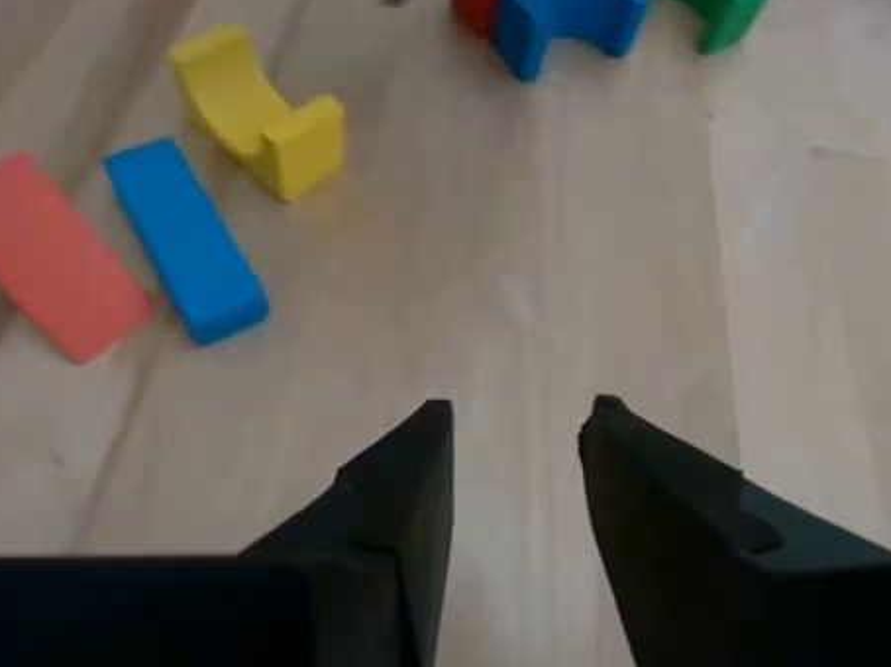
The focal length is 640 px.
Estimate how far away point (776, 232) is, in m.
0.256
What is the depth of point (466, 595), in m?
0.172
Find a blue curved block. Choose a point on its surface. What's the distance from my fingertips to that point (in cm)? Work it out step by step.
Where the fingertips would meet: pixel (523, 424), depth ≈ 10.9 cm
Blue curved block: pixel (585, 2), depth ≈ 28.1 cm
Ahead = object depth - fingertip depth = 28.1 - 10.9 = 17.2 cm
Right of the fingertips ≈ 4.4 cm
Down from the fingertips ≈ -15.8 cm
Distance = sqrt(ahead^2 + right^2 + down^2) = sqrt(17.2^2 + 4.4^2 + (-15.8)^2) = 23.8 cm
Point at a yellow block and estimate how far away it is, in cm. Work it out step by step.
Pixel: (285, 144)
Edges: (189, 39), (333, 173)
Size in pixels = sqrt((333 - 189)^2 + (173 - 39)^2) = 197 px
True size ≈ 6.8 cm
Distance from the camera = focal length * true size / size in pixels = 640 * 6.8 / 197 = 22.1 cm
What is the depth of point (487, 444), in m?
0.195
